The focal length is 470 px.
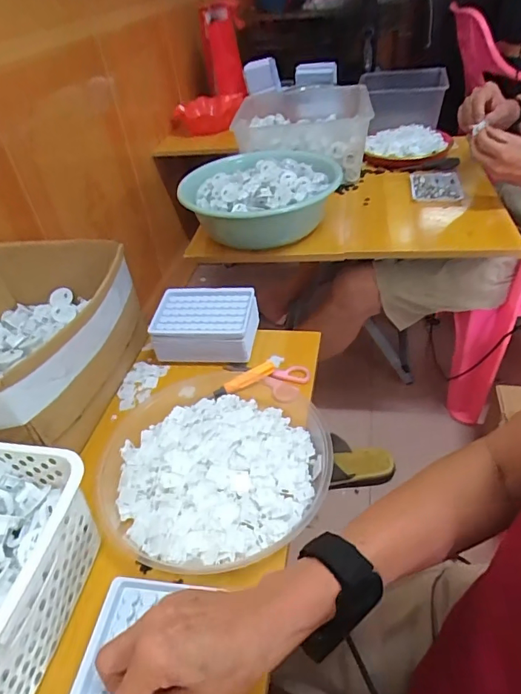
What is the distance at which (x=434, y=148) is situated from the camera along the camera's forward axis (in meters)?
1.106

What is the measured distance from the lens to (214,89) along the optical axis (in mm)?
1327

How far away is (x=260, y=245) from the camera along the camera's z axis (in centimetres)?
85.8

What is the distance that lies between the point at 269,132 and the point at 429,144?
411mm

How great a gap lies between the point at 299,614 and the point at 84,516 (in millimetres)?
213

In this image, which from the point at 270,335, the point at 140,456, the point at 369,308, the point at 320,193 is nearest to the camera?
the point at 140,456

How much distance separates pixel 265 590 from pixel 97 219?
99.1 cm

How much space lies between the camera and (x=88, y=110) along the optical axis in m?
1.036

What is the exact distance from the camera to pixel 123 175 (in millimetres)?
1192

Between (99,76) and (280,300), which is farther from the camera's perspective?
(280,300)

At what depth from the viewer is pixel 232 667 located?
0.907ft

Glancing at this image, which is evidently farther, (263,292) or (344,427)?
(263,292)

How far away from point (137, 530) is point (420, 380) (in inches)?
37.25

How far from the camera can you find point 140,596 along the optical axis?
37.9 centimetres

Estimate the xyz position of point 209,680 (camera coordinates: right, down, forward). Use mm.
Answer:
(-30, 196, 274)

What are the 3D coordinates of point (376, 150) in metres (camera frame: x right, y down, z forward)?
(0.277, -0.469, 1.113)

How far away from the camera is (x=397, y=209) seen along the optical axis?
0.982m

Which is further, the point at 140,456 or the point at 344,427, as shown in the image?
the point at 344,427

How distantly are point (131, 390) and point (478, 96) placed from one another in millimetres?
796

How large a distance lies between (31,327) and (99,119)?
68.4cm

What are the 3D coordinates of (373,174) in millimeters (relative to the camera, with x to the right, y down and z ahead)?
(262, -401, 1083)

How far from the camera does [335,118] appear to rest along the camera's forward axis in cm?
112.4

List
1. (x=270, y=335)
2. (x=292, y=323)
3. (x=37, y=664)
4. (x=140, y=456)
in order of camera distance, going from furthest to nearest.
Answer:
(x=292, y=323), (x=270, y=335), (x=140, y=456), (x=37, y=664)
